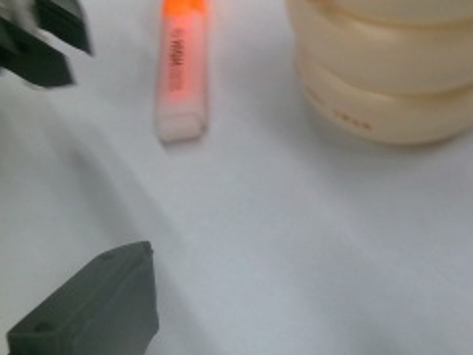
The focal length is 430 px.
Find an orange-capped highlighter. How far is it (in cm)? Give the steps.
Pixel: (183, 63)
Opposite edges: (159, 71), (207, 71)
Apparent size = 207 - 159 = 48 px
Physical size: about 2.4 cm
Distance from the camera = focal length * physical size / apparent size = 430 * 2.4 / 48 = 21.5 cm
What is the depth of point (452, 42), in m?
0.141
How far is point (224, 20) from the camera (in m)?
0.246
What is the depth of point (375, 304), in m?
0.167
